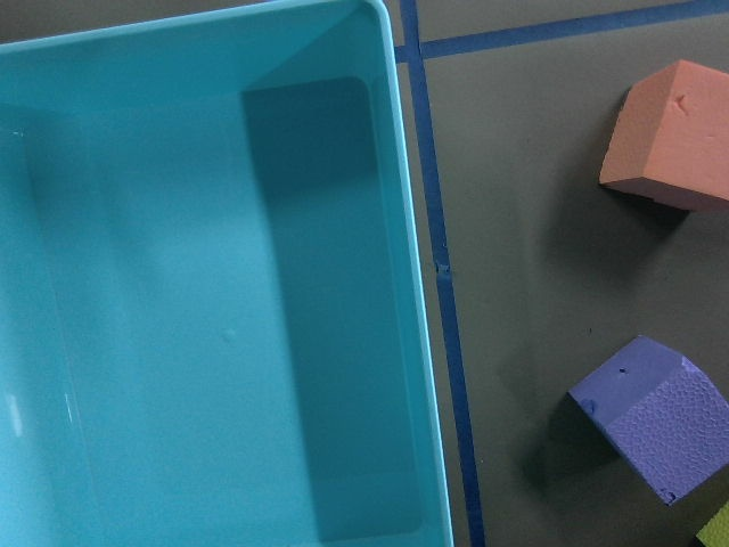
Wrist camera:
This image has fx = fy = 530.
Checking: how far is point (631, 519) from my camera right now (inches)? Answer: 14
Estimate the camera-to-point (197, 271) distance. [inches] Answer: 13
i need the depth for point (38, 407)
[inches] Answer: 13
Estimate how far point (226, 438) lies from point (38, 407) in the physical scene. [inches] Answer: 5
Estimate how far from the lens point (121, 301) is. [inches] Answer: 14
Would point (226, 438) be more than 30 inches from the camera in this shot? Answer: Nope.
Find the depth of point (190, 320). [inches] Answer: 14
